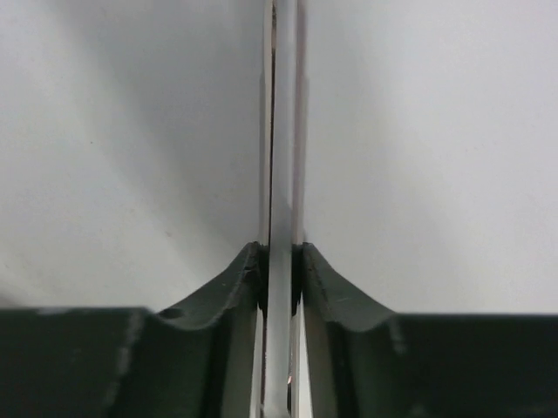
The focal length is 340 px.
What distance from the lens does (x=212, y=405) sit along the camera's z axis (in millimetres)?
61

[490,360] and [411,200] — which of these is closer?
[490,360]

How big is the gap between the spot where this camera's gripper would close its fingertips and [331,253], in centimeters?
2.3

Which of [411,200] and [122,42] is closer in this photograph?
[122,42]

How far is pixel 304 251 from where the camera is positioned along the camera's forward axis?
13.3 cm

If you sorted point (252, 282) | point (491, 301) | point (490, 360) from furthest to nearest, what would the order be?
point (491, 301) → point (252, 282) → point (490, 360)

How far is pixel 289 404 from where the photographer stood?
0.559 ft

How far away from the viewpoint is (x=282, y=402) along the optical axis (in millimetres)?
171

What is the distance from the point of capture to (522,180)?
14.3 cm

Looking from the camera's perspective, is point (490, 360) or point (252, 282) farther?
point (252, 282)

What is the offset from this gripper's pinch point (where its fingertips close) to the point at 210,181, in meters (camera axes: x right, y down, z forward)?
(-0.028, -0.029, -0.010)

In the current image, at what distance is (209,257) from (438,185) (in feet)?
0.336

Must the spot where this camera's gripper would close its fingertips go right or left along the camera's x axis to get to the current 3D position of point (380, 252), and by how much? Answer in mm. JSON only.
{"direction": "right", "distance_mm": 45}

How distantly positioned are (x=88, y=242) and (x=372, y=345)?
14.3cm

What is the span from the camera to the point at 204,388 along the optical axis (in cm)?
5.6

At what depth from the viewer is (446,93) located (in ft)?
0.430

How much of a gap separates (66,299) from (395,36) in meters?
0.178

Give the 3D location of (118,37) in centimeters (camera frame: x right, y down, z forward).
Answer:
(-5.9, -6.3, 12.2)

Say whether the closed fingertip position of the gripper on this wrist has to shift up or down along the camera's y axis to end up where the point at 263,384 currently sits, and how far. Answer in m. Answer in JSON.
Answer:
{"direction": "down", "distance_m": 0.070}

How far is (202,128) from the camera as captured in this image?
132 millimetres

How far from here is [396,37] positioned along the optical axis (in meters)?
0.124

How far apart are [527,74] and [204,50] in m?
0.123

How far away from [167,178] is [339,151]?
0.070 meters

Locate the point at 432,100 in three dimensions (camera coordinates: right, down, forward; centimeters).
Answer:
(5.8, -4.3, 13.2)

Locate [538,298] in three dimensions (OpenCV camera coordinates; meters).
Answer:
(0.122, 0.042, 0.161)

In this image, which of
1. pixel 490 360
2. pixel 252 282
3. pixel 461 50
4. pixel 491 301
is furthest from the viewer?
pixel 491 301

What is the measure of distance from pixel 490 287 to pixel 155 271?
0.507 ft
